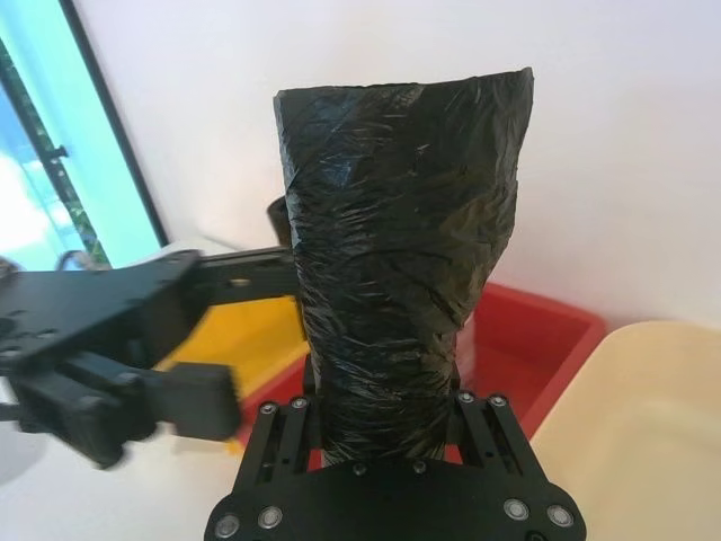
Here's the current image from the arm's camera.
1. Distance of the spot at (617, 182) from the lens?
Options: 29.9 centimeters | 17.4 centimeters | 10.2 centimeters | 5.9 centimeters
29.9 centimeters
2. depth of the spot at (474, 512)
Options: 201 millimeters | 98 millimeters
98 millimeters
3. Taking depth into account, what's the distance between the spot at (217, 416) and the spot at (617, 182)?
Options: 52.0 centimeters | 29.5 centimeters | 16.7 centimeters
29.5 centimeters
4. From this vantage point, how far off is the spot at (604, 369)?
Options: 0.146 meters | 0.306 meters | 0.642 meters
0.306 meters
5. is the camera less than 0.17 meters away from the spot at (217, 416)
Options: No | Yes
Yes
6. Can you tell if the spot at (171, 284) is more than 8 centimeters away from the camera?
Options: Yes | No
Yes
